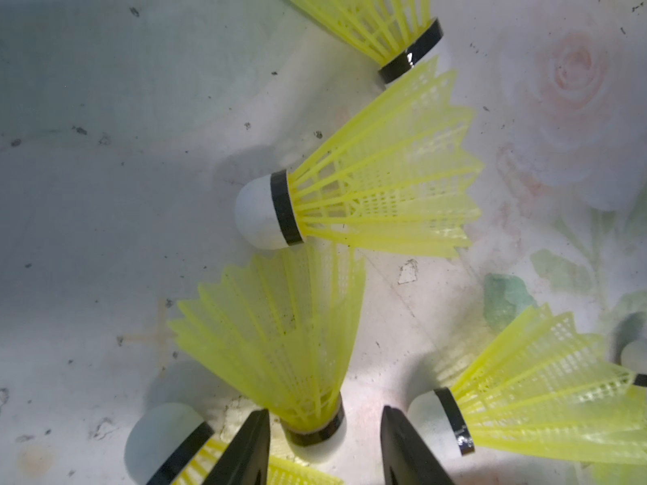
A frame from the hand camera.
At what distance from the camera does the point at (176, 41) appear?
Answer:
about 11.2 centimeters
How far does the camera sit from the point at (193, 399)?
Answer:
about 11.3 centimeters
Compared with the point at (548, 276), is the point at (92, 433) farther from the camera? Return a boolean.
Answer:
false
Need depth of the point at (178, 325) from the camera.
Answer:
about 11.1 centimeters
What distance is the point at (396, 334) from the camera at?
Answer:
about 13.1 centimeters
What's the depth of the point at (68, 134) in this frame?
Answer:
about 10.4 centimeters
